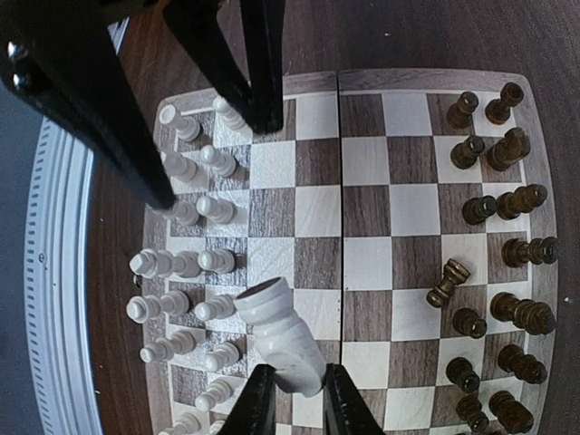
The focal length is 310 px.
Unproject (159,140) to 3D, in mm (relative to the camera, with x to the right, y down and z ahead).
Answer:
(-104, -57, 217)

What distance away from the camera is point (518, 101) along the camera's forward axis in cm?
13.5

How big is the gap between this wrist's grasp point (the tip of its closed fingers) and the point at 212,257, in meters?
0.093

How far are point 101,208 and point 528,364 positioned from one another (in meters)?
0.345

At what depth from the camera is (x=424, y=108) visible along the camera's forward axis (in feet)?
0.578

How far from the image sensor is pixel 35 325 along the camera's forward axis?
25.5cm

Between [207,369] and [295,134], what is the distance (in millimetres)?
152

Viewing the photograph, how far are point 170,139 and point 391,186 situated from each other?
16.0 centimetres

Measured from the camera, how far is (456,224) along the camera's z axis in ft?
0.535

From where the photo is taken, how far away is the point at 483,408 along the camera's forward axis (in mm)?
141

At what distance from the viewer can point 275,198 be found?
18.9 centimetres

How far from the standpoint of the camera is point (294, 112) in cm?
19.4

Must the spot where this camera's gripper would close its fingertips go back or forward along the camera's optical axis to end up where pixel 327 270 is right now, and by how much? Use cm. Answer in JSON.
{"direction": "forward", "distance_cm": 8.3}

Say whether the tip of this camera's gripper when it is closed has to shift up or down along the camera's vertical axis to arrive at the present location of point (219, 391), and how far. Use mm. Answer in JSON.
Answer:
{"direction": "down", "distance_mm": 58}

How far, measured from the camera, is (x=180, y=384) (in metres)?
0.186

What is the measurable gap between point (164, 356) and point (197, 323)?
0.035 meters

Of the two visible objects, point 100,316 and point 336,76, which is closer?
point 336,76

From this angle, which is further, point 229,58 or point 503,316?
point 503,316

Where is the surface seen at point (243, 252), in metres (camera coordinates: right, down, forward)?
(-0.032, 0.023, 0.189)

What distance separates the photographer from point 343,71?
19.1 cm

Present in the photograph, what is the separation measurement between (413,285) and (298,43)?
206mm

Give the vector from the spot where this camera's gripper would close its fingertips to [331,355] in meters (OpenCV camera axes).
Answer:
(0.020, 0.028, 0.075)

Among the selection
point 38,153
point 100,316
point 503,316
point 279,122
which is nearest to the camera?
point 279,122

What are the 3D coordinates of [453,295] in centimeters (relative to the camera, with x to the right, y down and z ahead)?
(9.2, 4.7, 15.8)

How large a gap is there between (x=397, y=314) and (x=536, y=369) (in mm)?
86

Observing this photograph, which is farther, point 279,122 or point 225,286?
point 225,286

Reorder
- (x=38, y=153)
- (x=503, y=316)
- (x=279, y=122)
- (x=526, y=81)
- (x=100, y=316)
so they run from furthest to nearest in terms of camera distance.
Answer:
(x=38, y=153) > (x=100, y=316) > (x=526, y=81) > (x=503, y=316) > (x=279, y=122)
